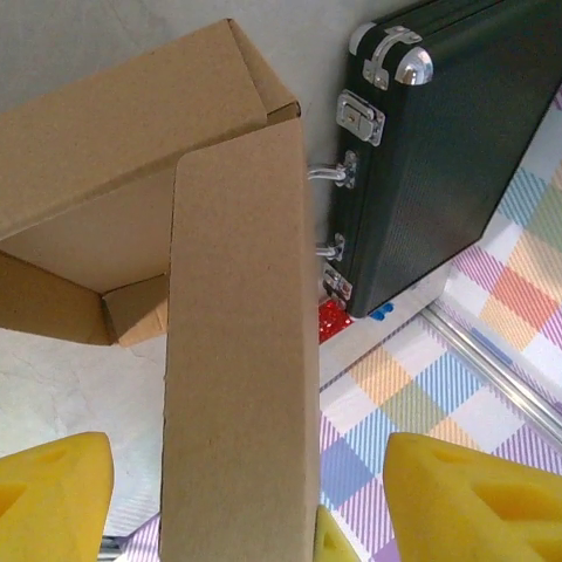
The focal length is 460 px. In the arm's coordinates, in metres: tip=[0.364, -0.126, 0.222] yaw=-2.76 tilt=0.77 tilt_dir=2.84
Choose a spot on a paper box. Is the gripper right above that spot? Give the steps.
Paper box: pixel (111, 152)
Spot straight below the gripper: (211, 407)
Error right in the picture ≈ 0.018 m, ignoring height (the point only appears left of the landing spot because of the viewpoint)
Error up in the picture ≈ 0.015 m
Picture right, in the arm's axes = (cos(yaw), sin(yaw)) = (cos(-2.76), sin(-2.76)) = (-0.928, -0.372)
Picture up, in the arm's axes = (-sin(yaw), cos(yaw)) = (0.372, -0.928)
Move = error right × picture right + error up × picture up = 0.018 × (-0.928, -0.372) + 0.015 × (0.372, -0.928) = (-0.011, -0.021) m
New position = tip + move = (0.364, -0.126) + (-0.011, -0.021) = (0.353, -0.147) m
Length of the move = √((-0.011)² + (-0.021)²) = 0.024 m
Lined up (within 0.02 m)? 0.024 ≥ 0.02, so no
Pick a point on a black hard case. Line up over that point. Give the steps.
Black hard case: pixel (463, 142)
Spot straight below the gripper: (211, 407)
Error right in the picture ≈ 0.299 m
Error up in the picture ≈ -0.118 m, ignoring height (the point only appears above the landing spot because of the viewpoint)
Picture right, in the arm's axes = (cos(yaw), sin(yaw)) = (cos(-2.76), sin(-2.76)) = (-0.928, -0.372)
Picture up, in the arm's axes = (-sin(yaw), cos(yaw)) = (0.372, -0.928)
Move = error right × picture right + error up × picture up = 0.299 × (-0.928, -0.372) + (-0.118) × (0.372, -0.928) = (-0.321, -0.002) m
New position = tip + move = (0.364, -0.126) + (-0.321, -0.002) = (0.043, -0.128) m
Length of the move = √((-0.321)² + (-0.002)²) = 0.321 m
Already lined up (within 0.02 m)? 0.321 ≥ 0.02, so no
